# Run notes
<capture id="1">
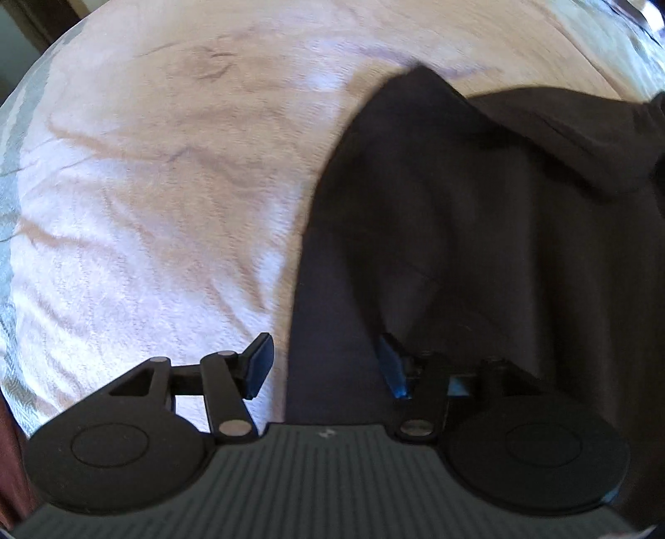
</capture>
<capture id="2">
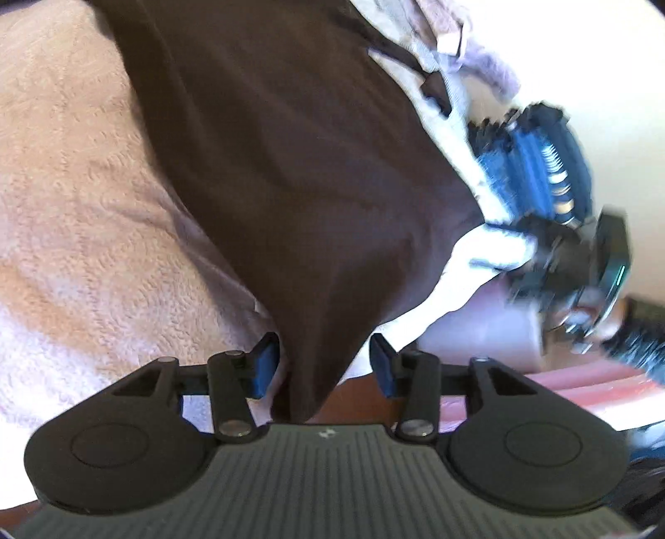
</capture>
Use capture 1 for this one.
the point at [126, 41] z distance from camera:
276 millimeters
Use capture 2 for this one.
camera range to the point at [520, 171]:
703 millimeters
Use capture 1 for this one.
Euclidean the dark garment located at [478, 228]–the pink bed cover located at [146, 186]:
221 millimeters
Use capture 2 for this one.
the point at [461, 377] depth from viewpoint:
88 millimeters
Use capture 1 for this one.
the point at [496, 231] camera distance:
145 millimeters
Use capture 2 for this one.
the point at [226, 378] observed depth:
82 millimeters
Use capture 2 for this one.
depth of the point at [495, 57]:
742 millimeters
